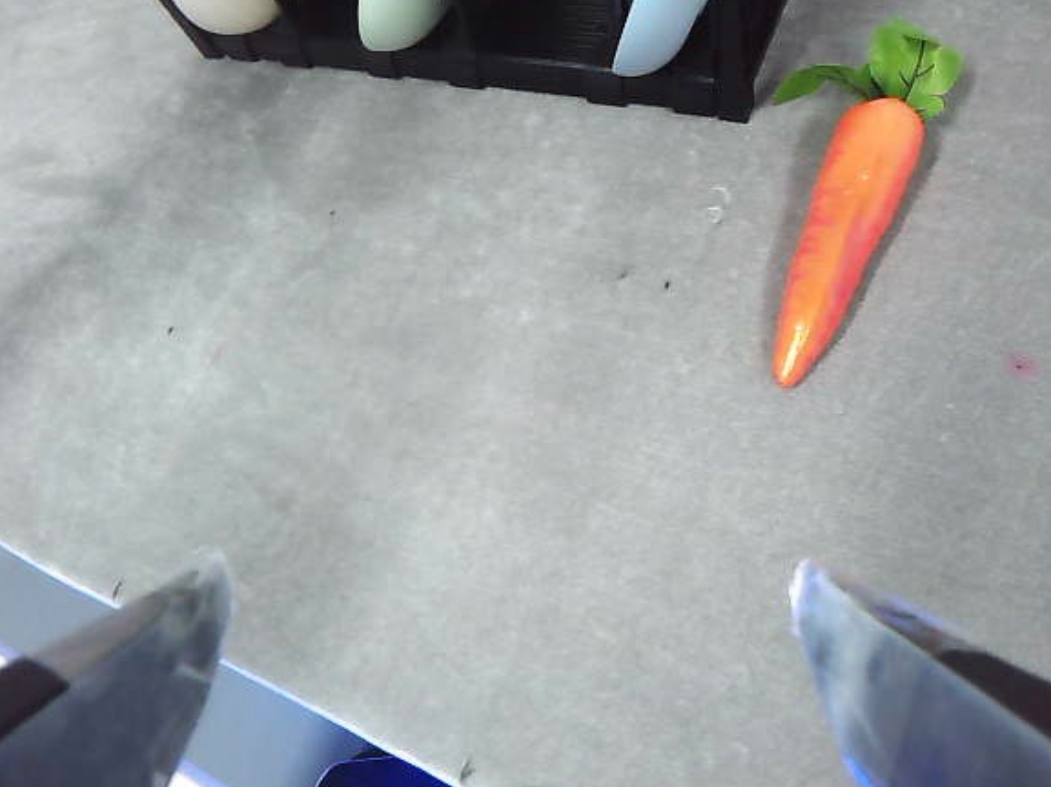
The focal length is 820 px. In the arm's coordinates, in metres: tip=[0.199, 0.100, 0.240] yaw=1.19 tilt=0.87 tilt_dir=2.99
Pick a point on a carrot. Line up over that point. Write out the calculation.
Carrot: pixel (849, 228)
Going straight down, the gripper lands at: (658, 744)
Gap right in the picture: about 0.103 m
Gap up in the picture: about 0.208 m
Picture right, in the arm's axes = (cos(yaw), sin(yaw)) = (cos(1.19), sin(1.19)) = (0.372, 0.928)
Picture up, in the arm's axes = (-sin(yaw), cos(yaw)) = (-0.928, 0.372)
Move = gap right * picture right + gap up * picture up = 0.103 * (0.372, 0.928) + 0.208 * (-0.928, 0.372) = (-0.155, 0.173) m
Goal = tip + move = (0.199, 0.100) + (-0.155, 0.173) = (0.044, 0.273) m
Distance to move = sqrt((-0.155)^2 + 0.173^2) = 0.232 m
Already lined up (within 0.02 m)? 0.232 >= 0.02, so no
